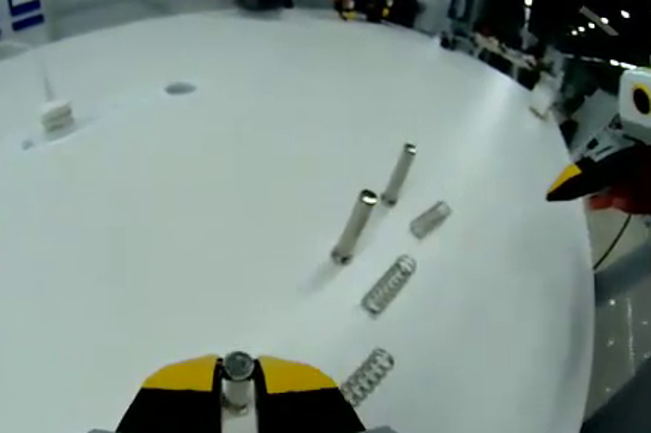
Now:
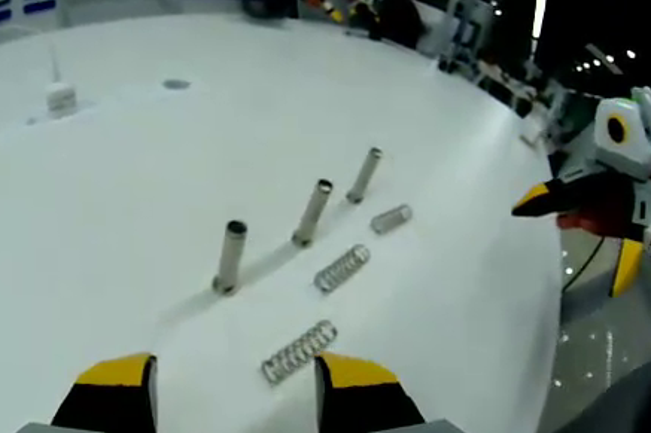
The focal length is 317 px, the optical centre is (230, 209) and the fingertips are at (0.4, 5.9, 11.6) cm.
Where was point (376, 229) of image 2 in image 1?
[415, 234]
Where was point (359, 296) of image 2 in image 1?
[410, 313]
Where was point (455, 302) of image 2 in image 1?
[501, 304]
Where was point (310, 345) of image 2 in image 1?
[366, 379]
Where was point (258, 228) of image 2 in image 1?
[292, 247]
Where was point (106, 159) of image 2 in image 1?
[113, 182]
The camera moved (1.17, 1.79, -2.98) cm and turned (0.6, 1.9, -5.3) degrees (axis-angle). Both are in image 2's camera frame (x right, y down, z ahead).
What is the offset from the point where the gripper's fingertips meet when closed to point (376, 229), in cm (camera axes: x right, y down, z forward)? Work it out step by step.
Same point in image 1: (415, 234)
Lens distortion: too large to triangulate
Depth by eye ≈ 26.4 cm
Right of the camera ≈ 13.2 cm
Down from the camera ≈ 1.8 cm
Offset = (right, down, depth) − fingertips = (13.2, 1.8, 26.4) − (0.4, 5.9, 11.6) = (12.8, -4.1, 14.8) cm
Would the fingertips close on that exact spot? no
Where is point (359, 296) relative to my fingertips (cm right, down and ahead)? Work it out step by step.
Same point in image 1: (410, 313)
Lens distortion: too large to triangulate
Depth by eye ≈ 21.1 cm
Right of the camera ≈ 9.5 cm
Down from the camera ≈ 6.4 cm
Offset = (right, down, depth) − fingertips = (9.5, 6.4, 21.1) − (0.4, 5.9, 11.6) = (9.1, 0.5, 9.5) cm
Would the fingertips close on that exact spot? no
